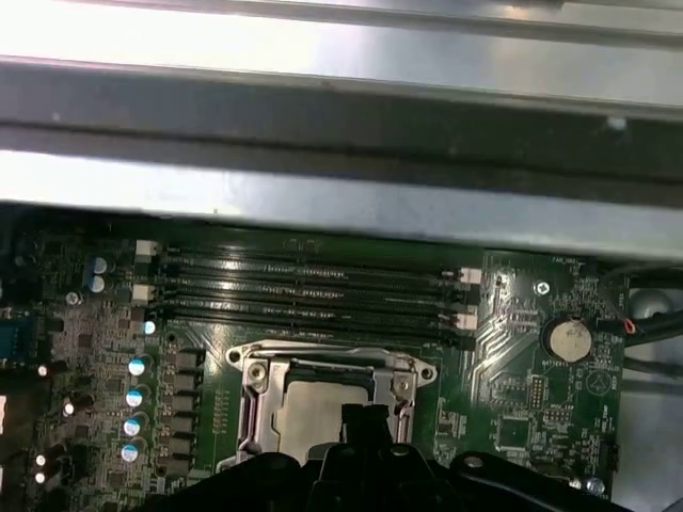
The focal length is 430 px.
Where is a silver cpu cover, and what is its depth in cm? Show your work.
Pixel: (297, 384)
Edges: (242, 401), (414, 404)
Size in pixels = sqrt((414 - 242)^2 + (404 - 401)^2) = 172 px
True size: about 8.2 cm
Distance = focal length * true size / size in pixels = 430 * 8.2 / 172 = 20.5 cm
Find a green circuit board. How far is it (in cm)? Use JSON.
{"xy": [231, 287], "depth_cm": 20.5}
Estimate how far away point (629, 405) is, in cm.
22.0
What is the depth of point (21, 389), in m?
0.187
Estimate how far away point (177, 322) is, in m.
0.206
